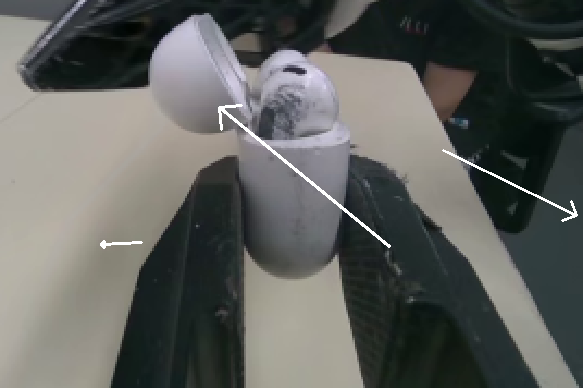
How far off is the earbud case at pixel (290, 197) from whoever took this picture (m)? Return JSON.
{"estimate_m": 0.075}

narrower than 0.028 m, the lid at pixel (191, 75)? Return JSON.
{"estimate": true}

